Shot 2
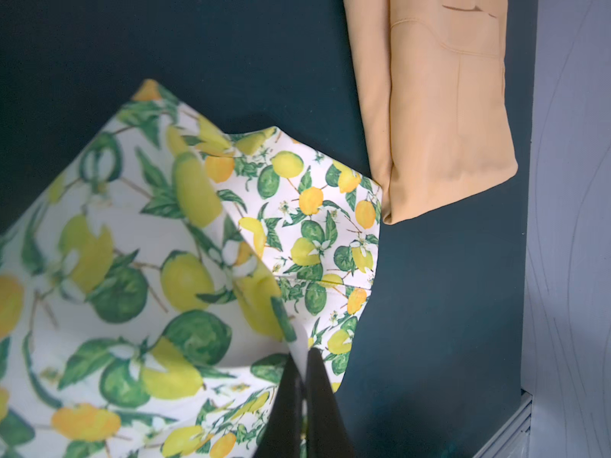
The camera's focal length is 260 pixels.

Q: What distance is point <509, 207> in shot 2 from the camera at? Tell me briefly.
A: Depth: 0.383 m.
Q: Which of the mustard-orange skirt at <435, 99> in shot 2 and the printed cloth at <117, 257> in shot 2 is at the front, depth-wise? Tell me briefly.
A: I'd say the printed cloth.
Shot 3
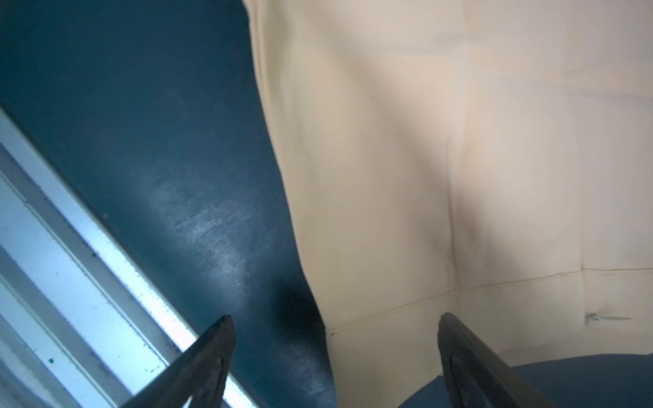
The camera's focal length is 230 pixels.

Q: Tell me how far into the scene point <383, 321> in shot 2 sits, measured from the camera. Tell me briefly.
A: Roughly 0.276 m from the viewpoint.
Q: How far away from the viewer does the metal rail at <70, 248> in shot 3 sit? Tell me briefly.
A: About 0.120 m.
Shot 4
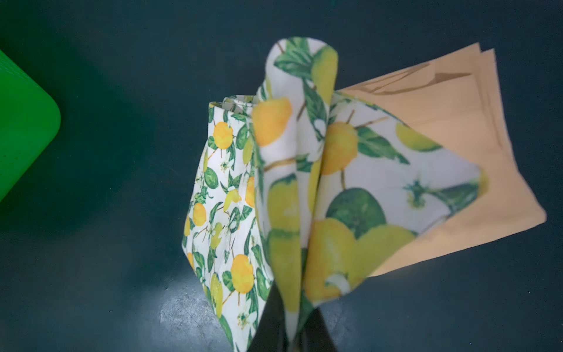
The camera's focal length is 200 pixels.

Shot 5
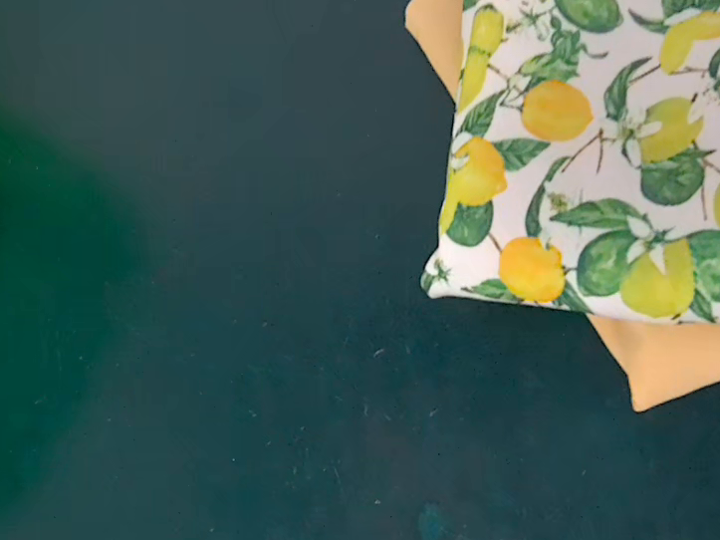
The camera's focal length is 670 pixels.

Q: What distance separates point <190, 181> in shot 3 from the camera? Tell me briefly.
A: It's roughly 0.129 m from the lens.
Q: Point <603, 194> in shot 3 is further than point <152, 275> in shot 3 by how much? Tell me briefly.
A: About 0.031 m further away.
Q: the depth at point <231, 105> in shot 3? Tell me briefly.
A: Depth: 0.133 m.
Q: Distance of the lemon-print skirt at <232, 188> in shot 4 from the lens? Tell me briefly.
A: Looks like 0.165 m.
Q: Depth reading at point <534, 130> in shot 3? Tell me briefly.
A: 0.152 m or so.
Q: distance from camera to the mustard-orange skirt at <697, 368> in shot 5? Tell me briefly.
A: The camera is 0.234 m from the mustard-orange skirt at <697, 368> in shot 5.
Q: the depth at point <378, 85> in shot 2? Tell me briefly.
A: The camera is 0.220 m from point <378, 85> in shot 2.
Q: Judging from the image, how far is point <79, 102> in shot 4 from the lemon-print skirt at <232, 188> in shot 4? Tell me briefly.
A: Looks like 0.253 m.
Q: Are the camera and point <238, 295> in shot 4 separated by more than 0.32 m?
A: no
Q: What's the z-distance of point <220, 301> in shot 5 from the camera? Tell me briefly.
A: I'd estimate 0.343 m.
